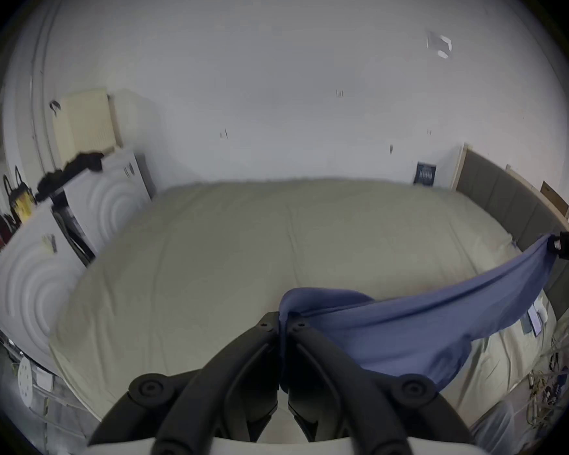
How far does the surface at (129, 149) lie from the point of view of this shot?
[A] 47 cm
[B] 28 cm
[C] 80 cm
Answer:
[C]
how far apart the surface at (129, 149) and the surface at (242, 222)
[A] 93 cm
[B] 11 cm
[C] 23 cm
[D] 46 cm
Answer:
[A]
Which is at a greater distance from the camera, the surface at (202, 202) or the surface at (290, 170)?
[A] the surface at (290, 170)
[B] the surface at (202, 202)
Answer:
[A]
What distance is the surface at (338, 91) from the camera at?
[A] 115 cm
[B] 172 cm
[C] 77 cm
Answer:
[C]
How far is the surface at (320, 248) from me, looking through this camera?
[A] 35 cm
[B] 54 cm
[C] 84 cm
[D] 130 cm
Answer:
[B]
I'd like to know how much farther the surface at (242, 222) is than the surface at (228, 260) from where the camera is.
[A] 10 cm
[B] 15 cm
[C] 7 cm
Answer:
[B]
